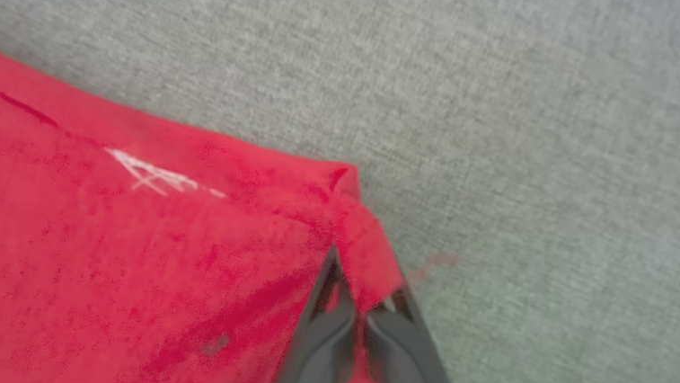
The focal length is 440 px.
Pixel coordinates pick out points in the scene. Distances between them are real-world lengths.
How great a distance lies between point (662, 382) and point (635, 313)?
0.02 meters

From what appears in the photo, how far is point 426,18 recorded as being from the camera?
11.9 cm

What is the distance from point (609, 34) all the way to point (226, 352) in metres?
0.13

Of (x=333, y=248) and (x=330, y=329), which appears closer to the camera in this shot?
(x=330, y=329)

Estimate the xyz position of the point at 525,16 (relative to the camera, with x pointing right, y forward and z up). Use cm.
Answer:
(5.0, 12.2, 4.8)

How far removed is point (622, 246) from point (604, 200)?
1.3 cm

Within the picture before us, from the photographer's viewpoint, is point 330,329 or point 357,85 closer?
point 330,329

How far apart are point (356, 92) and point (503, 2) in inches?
1.92

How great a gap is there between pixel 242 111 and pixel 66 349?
0.228 feet

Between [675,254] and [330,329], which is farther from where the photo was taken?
[675,254]

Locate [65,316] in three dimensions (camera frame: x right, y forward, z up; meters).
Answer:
(-0.064, 0.101, -0.029)

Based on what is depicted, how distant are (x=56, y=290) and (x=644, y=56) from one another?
0.17 meters

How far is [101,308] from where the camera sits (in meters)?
0.10

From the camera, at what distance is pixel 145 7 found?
113mm

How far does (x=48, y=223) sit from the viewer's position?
0.339 ft

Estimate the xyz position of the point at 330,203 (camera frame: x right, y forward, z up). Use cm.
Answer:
(-0.2, 10.6, -0.3)

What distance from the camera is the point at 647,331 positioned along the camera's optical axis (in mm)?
111

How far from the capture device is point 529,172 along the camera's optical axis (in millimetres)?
114

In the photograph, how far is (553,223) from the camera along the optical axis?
4.44 inches

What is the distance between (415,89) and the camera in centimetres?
11.5

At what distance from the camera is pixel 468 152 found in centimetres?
11.4
